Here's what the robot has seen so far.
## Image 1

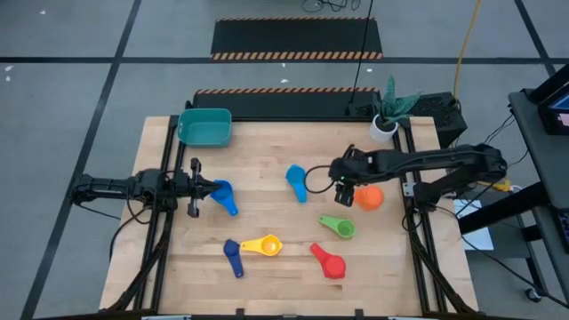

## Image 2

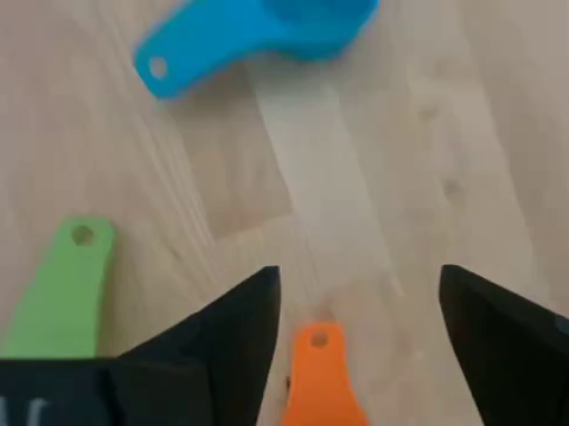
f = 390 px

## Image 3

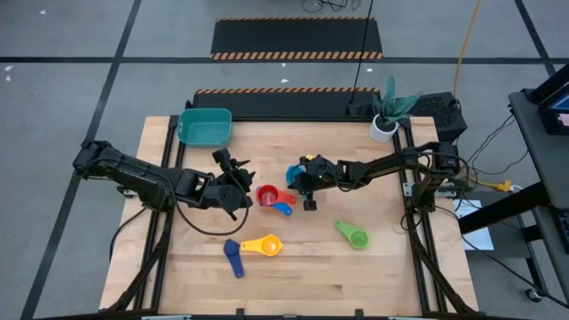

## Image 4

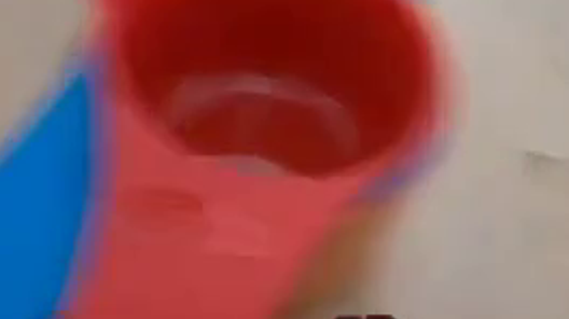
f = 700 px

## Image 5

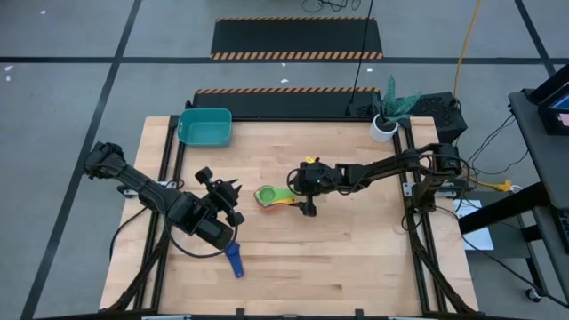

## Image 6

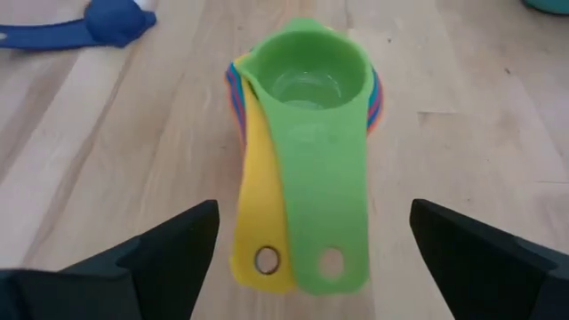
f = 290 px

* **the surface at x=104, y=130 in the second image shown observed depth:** 21.6 cm
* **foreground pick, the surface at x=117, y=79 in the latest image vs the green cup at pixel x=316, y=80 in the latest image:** the green cup at pixel x=316, y=80 in the latest image
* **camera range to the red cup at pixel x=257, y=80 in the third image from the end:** 18.1 cm
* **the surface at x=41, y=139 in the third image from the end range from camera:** 13.3 cm
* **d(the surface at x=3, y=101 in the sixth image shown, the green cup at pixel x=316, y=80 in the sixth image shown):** 23.5 cm
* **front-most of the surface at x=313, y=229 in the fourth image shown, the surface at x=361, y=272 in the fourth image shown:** the surface at x=313, y=229 in the fourth image shown
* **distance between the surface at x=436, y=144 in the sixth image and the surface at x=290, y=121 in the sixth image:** 12.7 cm
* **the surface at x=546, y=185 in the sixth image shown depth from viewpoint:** 18.4 cm
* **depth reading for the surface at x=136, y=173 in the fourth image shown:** 12.2 cm
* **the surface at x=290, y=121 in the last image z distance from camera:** 12.5 cm
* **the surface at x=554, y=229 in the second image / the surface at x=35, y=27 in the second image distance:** 32.5 cm
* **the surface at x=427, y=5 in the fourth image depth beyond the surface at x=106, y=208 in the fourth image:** 14.3 cm
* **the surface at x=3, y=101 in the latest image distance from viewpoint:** 21.4 cm
